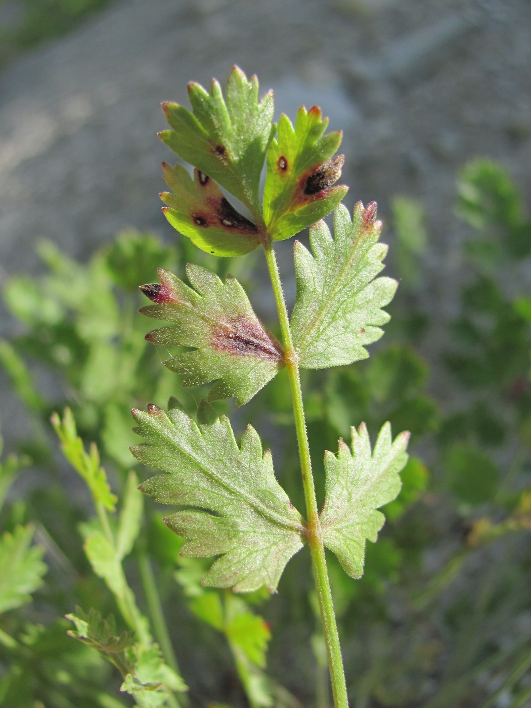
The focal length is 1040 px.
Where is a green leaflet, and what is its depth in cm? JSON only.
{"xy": [220, 495], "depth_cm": 7.7}
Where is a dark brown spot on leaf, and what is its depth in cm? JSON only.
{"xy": [247, 339], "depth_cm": 7.8}
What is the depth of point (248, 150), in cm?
7.7
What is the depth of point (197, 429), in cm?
7.8
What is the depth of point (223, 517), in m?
0.077
